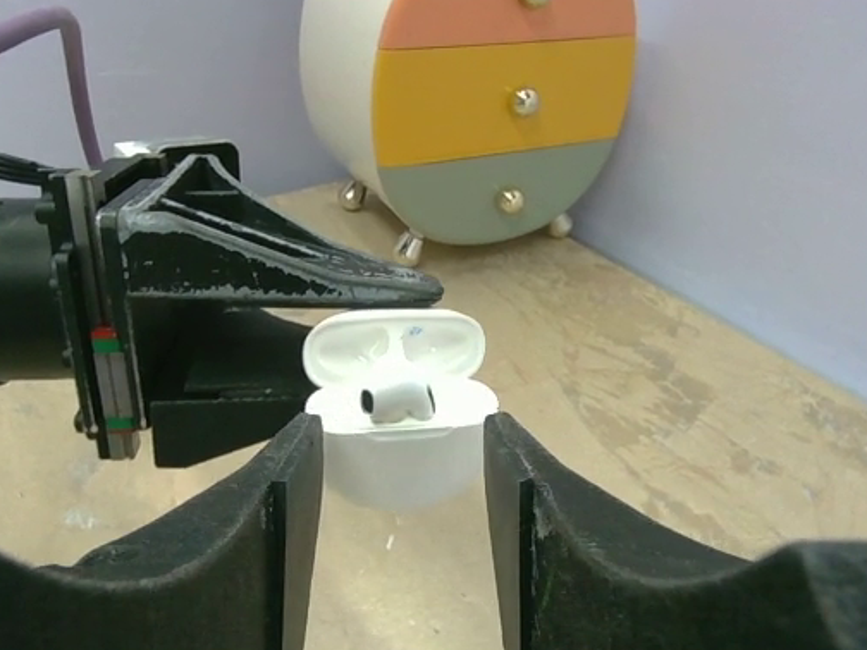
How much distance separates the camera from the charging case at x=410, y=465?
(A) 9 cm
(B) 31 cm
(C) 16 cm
(C) 16 cm
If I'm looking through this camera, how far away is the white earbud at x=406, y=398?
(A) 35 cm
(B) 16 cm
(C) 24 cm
(B) 16 cm
